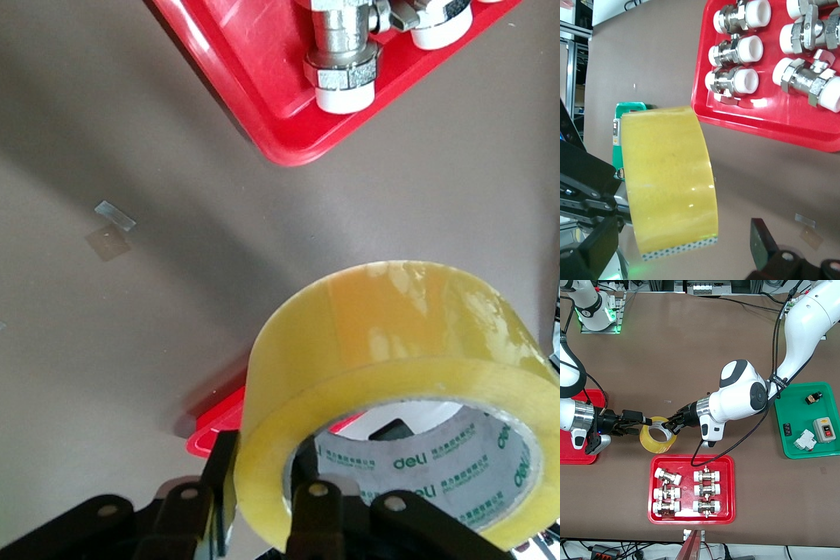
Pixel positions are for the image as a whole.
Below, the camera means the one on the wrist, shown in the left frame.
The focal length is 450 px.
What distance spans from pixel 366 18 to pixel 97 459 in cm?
53.8

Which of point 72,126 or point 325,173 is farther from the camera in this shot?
point 325,173

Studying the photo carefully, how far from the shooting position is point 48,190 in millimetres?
301

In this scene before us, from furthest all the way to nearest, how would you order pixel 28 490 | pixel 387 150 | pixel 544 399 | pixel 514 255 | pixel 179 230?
pixel 514 255
pixel 28 490
pixel 387 150
pixel 179 230
pixel 544 399

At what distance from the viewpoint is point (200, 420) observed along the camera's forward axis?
56.5 cm

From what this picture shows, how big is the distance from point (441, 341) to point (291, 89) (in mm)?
257

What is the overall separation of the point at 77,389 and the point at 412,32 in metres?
0.424

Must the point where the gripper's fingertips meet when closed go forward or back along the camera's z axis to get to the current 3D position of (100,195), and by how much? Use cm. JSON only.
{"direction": "forward", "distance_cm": 15.5}

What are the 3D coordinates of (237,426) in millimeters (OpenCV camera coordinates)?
(-57, 196, 604)

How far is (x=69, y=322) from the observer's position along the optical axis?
15.13 inches

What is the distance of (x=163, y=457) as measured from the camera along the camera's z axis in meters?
0.613

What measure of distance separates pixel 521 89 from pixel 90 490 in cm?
68.1

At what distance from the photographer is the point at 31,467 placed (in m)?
0.503

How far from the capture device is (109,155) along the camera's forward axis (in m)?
0.302

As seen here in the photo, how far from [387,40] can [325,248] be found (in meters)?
0.197

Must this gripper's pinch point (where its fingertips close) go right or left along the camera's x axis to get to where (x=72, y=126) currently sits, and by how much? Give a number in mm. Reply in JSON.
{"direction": "left", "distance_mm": 122}

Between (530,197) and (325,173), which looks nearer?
(325,173)

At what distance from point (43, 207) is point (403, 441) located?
0.269 meters

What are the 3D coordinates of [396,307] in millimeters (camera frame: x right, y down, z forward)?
(33, 8, 127)

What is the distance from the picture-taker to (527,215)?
57.9 cm

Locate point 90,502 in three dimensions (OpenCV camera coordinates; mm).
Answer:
(-47, 55, 112)

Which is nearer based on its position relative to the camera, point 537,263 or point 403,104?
point 403,104

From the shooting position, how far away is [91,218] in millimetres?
327

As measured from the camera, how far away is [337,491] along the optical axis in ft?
0.383

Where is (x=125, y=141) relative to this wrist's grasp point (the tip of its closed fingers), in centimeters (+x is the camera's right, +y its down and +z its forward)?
(-9.6, -15.5, 13.6)

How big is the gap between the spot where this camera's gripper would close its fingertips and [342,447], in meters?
0.047

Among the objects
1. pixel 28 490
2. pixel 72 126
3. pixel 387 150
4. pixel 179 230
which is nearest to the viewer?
pixel 72 126
